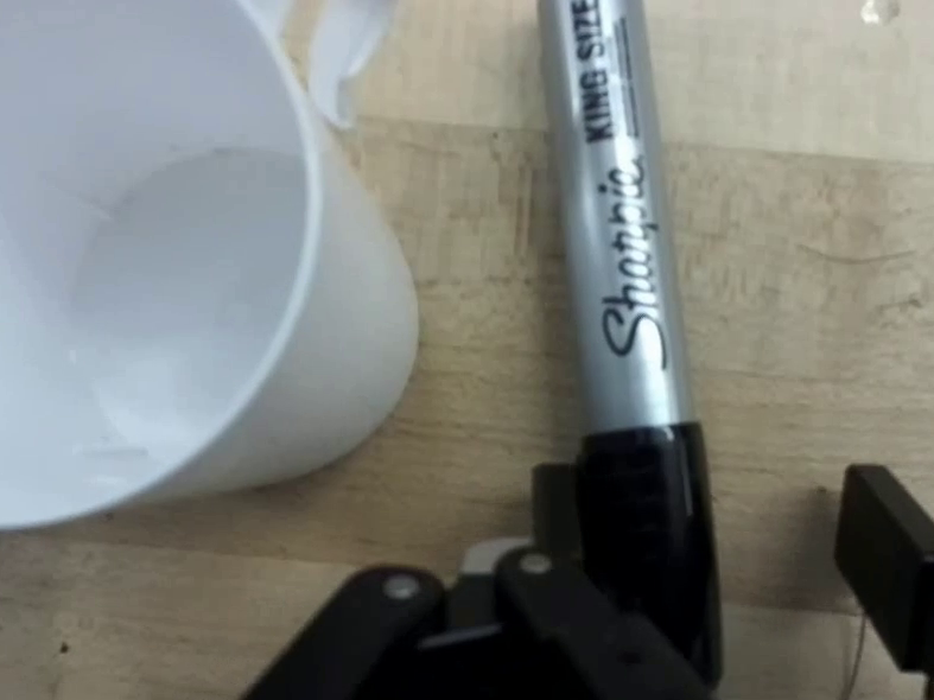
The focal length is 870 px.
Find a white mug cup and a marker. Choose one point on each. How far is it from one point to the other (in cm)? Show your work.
White mug cup: at (105, 304), depth: about 17.0 cm
Marker: at (642, 470), depth: about 15.6 cm
Gap across the image: about 10.9 cm
Depth gap = 17.0 - 15.6 = 1.4 cm
Total distance = sqrt(gap across the image^2 + depth gap^2) = sqrt(10.9^2 + 1.4^2) = 11.0 cm
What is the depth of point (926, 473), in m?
0.175
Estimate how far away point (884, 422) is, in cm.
17.6
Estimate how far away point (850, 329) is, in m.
0.177
